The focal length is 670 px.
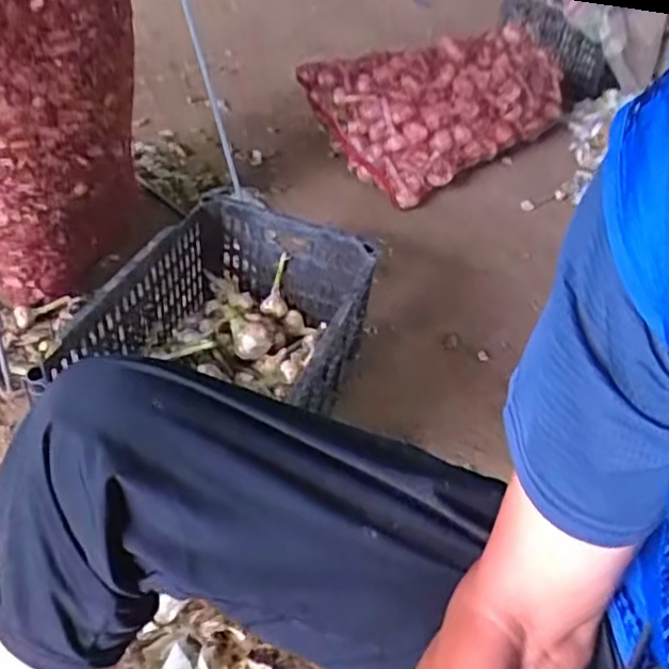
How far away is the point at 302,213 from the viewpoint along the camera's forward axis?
141.6 centimetres

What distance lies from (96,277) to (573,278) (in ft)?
3.34

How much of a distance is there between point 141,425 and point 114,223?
0.81m

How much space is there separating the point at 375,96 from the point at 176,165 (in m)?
0.46

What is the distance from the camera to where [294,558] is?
41.6 centimetres

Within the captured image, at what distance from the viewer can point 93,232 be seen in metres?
1.10

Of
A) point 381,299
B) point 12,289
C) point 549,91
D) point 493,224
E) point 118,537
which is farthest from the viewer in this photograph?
point 549,91

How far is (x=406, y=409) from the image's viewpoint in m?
1.08

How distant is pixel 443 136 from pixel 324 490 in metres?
1.19

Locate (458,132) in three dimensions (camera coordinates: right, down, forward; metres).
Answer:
(0.277, -0.450, 1.491)

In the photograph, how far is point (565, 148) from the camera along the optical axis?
1.66 metres

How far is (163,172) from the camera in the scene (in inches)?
57.27

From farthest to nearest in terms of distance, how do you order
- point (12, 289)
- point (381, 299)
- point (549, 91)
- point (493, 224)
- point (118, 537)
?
1. point (549, 91)
2. point (493, 224)
3. point (381, 299)
4. point (12, 289)
5. point (118, 537)

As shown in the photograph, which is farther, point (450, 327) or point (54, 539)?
point (450, 327)

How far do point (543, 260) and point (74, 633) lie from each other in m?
1.14

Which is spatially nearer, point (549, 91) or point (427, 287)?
point (427, 287)

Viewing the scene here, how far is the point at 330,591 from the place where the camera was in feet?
1.37

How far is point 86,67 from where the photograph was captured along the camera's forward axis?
0.94 meters

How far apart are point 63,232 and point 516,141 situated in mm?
1080

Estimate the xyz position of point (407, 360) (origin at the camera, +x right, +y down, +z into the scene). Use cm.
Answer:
(12.4, 4.4, 113.6)

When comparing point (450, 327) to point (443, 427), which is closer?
point (443, 427)

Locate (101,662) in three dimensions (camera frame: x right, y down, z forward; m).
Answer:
(-0.168, 0.237, 0.482)

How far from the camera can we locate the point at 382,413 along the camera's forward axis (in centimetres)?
105.8
